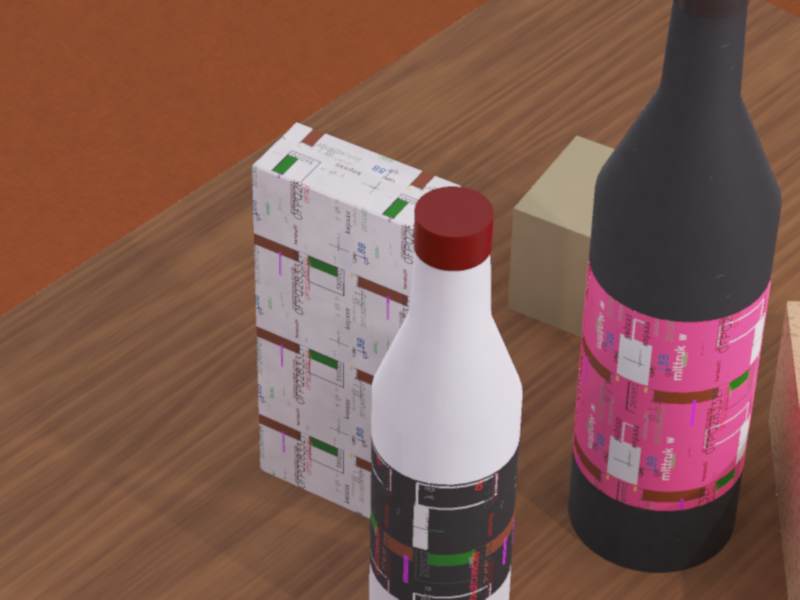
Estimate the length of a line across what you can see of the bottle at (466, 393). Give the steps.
True size ≈ 5.9 cm
Edges: (372, 392), (521, 394)
Apparent size = sqrt((521 - 372)^2 + (394 - 392)^2) = 149 px
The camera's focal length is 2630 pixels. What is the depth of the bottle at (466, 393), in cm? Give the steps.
Distance from the camera = focal length * true size / apparent size = 2630 * 5.9 / 149 = 104.1 cm
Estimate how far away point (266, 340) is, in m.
1.149
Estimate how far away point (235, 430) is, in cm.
122.6
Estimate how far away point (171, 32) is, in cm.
296.3
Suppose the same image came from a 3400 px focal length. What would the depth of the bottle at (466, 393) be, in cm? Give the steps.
Distance from the camera = focal length * true size / apparent size = 3400 * 5.9 / 149 = 134.6 cm
